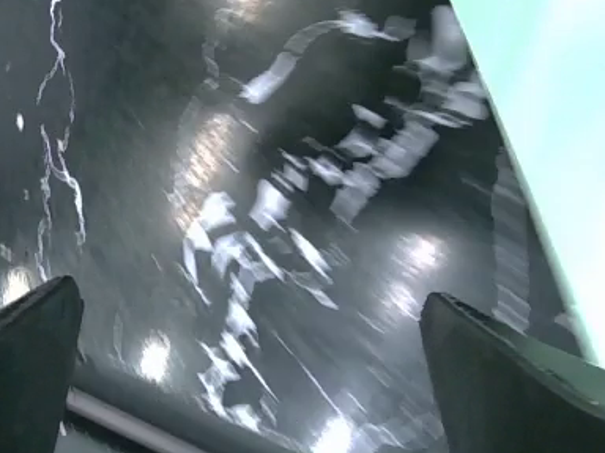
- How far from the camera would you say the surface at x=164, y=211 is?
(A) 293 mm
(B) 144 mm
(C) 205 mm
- C
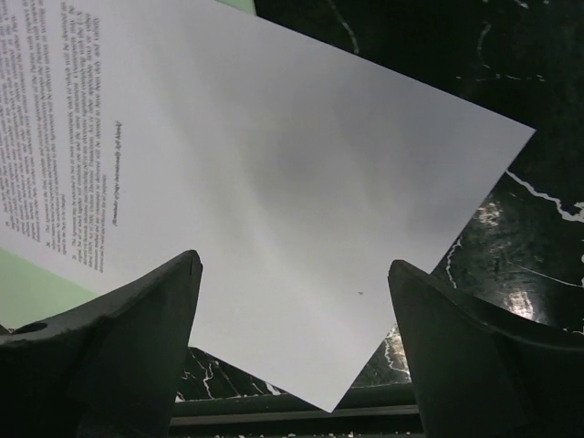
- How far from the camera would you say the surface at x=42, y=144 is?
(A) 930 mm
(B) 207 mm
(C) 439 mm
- B
